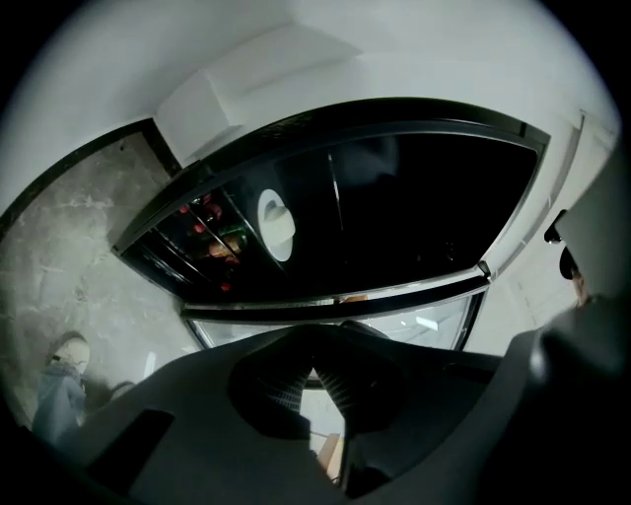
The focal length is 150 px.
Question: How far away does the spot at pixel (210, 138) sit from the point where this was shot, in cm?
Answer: 38.1 centimeters

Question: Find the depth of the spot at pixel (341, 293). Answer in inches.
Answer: 13.9 inches

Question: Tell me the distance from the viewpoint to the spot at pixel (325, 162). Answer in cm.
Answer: 39.0 centimeters

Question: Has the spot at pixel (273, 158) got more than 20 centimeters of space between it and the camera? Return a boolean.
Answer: false

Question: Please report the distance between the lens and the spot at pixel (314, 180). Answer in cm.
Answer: 42.7 centimeters

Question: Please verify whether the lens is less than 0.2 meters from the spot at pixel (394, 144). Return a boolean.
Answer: false

